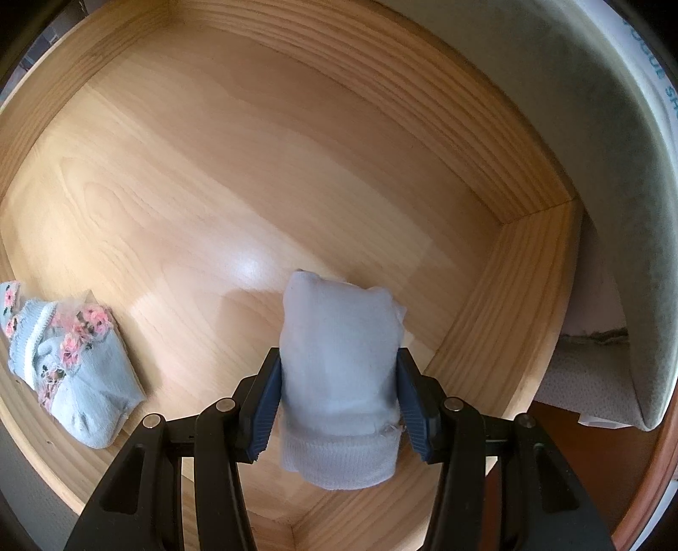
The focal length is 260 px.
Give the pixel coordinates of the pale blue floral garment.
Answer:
[71,373]

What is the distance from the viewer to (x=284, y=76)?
0.154 meters

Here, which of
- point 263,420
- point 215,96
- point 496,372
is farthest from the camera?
point 215,96

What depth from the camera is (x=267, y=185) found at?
0.507 feet

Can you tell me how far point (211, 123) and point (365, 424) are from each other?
0.209 meters

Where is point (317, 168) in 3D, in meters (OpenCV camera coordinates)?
(-0.013, -0.082, 0.163)

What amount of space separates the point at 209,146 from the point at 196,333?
0.126 meters

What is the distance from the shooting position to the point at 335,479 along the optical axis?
84 millimetres

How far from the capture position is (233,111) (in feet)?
0.490

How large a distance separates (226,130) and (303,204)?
0.082 metres

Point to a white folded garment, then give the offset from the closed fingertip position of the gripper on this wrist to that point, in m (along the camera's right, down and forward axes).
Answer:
(339, 373), offset (0.000, -0.007, -0.041)

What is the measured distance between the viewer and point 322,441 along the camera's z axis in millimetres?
86

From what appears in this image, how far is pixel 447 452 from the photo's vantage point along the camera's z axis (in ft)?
0.187

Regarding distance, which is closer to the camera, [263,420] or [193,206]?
[263,420]

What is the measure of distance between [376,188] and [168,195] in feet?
0.464

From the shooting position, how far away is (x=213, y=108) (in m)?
0.146

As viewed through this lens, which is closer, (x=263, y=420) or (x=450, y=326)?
(x=263, y=420)

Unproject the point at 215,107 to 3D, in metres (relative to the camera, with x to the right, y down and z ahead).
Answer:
(-0.092, -0.137, 0.146)

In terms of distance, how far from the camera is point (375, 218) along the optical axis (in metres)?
0.169
